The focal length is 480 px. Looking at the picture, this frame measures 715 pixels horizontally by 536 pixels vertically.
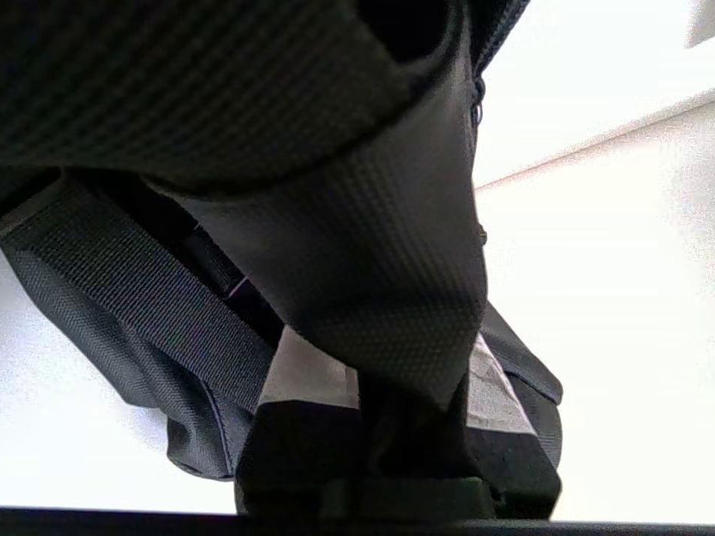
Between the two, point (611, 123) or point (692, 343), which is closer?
point (692, 343)

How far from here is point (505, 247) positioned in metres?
0.537

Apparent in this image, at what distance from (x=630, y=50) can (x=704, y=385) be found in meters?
0.309

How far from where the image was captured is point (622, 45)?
0.462 m

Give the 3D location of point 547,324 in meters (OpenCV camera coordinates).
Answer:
(0.181, 0.054, 0.470)

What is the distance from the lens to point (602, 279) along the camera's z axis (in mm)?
475

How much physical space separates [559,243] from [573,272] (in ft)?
0.126

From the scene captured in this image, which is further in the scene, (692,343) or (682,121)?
(682,121)

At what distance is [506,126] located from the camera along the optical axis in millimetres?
505

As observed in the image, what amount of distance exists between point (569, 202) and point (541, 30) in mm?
186

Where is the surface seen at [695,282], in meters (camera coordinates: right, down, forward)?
(0.296, 0.013, 0.439)

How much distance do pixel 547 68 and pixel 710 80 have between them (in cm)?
17.9

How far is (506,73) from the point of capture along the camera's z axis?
457 mm

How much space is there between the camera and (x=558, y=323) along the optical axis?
467 mm

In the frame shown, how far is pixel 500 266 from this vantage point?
1.721 feet

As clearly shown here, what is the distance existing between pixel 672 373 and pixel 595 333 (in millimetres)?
65

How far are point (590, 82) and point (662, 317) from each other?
0.236 metres

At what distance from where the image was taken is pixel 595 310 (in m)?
0.459

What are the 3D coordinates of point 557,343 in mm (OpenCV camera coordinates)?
(184, 70, 456)

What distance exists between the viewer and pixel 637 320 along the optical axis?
0.439 meters
